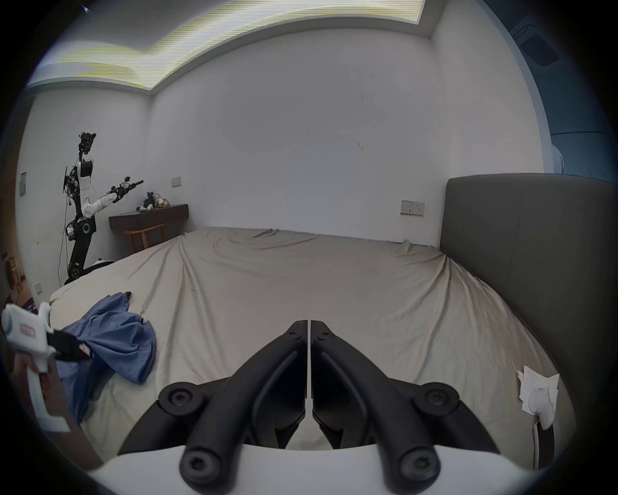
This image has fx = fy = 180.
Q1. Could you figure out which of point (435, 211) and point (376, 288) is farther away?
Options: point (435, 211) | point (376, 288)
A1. point (435, 211)

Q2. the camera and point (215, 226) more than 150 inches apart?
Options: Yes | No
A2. No

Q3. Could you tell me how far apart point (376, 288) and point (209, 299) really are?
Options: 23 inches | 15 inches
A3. 23 inches

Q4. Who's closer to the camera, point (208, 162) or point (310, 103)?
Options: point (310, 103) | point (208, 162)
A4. point (310, 103)

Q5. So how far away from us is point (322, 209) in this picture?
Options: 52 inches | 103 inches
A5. 52 inches

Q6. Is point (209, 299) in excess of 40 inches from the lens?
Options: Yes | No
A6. No

